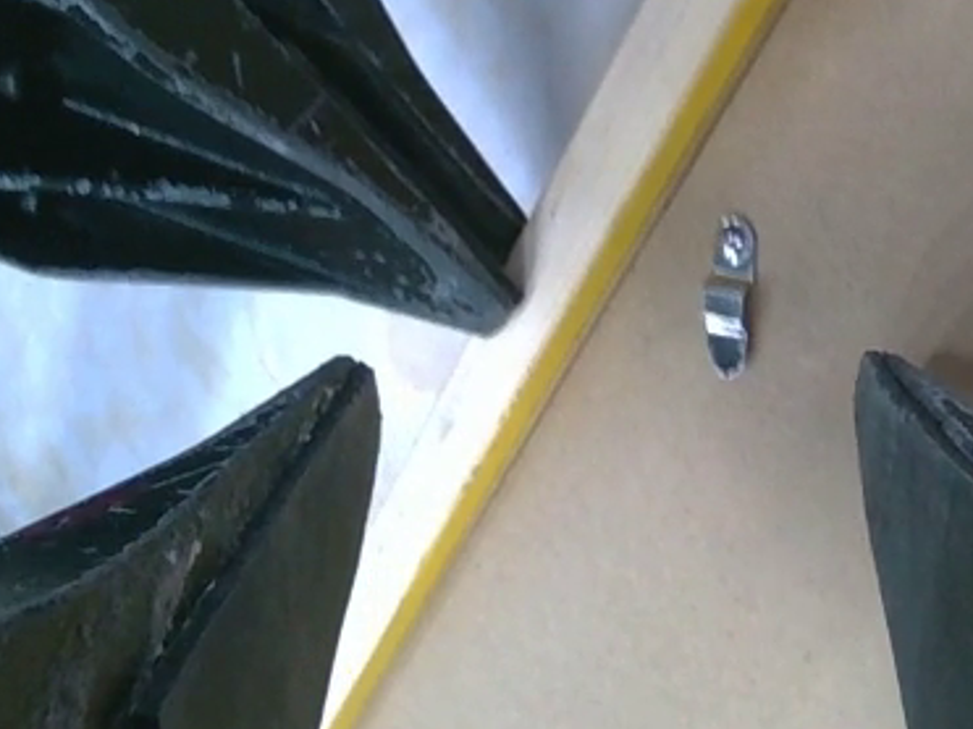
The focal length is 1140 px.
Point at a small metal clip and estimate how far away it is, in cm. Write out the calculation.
Location: (733, 245)
Edge pixels: (719, 375), (738, 216)
Apparent size = √((738 - 719)² + (375 - 216)²) = 160 px
Real size ≈ 2.5 cm
Distance from the camera = focal length · real size / apparent size = 1140 · 2.5 / 160 = 17.8 cm
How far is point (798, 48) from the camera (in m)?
0.161
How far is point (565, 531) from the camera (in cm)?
20.5
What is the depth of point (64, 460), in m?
0.368
